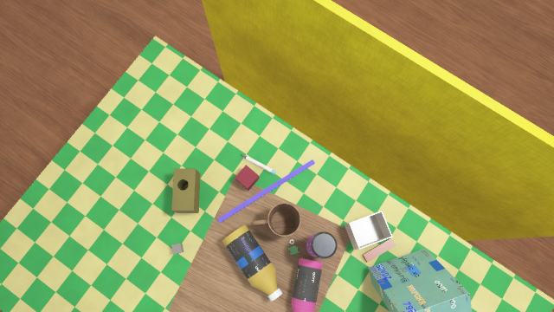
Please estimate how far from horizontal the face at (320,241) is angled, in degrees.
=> 0
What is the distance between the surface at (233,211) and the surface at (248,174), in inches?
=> 3.7
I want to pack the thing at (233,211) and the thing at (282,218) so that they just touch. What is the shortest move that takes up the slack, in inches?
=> 1.9
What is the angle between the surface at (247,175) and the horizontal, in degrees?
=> 0
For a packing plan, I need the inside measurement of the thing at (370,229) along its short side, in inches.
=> 2.2
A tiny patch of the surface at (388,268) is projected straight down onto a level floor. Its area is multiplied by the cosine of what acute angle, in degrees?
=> 58
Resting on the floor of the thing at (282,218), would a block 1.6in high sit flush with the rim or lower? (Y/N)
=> Y.
